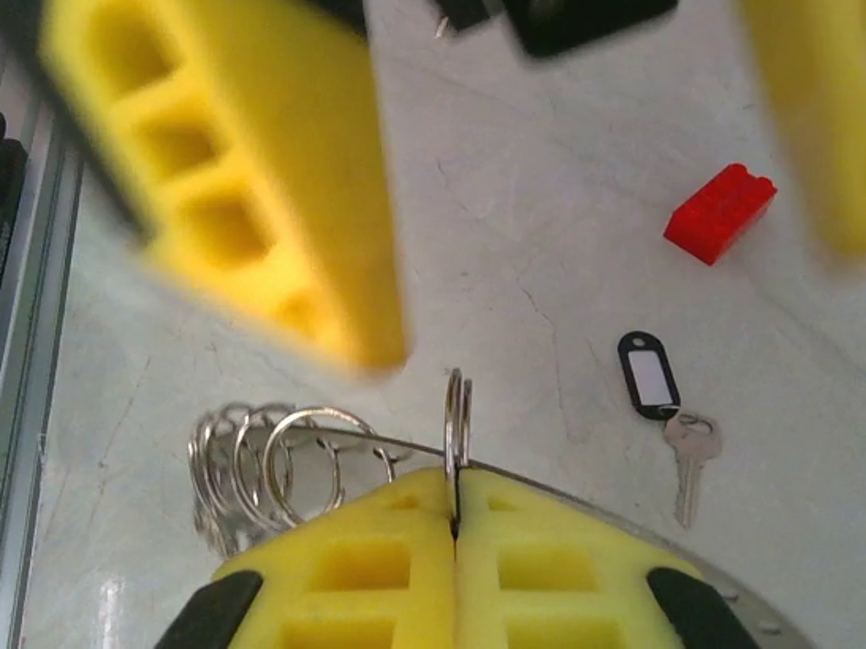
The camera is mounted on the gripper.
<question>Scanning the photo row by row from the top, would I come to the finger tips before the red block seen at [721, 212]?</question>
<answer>No.</answer>
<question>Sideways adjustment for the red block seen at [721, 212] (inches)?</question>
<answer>To be in line with the red block seen at [721, 212], the fingertips should slide 5.9 in to the right.</answer>
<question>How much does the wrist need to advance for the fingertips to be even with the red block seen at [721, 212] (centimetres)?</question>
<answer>Looking down the gripper's axis, the fingertips are behind the red block seen at [721, 212] by 25.2 cm.</answer>
